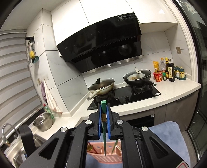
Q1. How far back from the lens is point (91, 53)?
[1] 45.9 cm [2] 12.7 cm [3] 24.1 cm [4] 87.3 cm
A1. [4]

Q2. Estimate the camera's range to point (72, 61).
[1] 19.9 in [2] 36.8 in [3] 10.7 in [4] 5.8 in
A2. [2]

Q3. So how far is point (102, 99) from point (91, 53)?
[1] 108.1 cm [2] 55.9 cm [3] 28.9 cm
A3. [2]

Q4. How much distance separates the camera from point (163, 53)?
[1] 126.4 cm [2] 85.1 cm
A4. [2]

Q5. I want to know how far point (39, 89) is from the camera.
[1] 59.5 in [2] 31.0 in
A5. [2]

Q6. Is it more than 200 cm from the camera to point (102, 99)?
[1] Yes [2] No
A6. [2]

